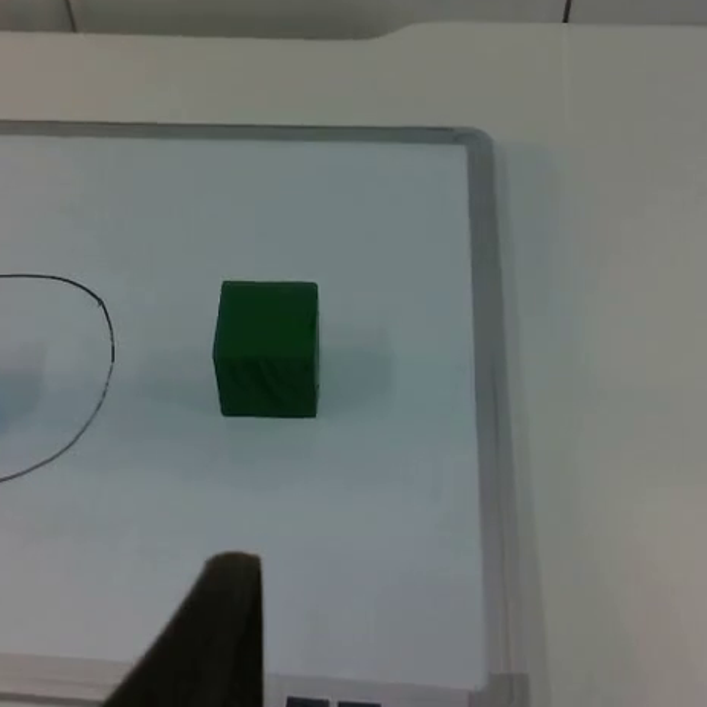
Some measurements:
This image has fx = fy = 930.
### I'm curious how wide the green cube is. Answer in centimetres.
About 4.9 centimeters

### Depth of the board from the viewer, in centimetres?
About 43.0 centimeters

### Estimate the distance that separates the green cube located at (264,351) and the board located at (64,565). Answer in centimetres.
About 13.5 centimeters

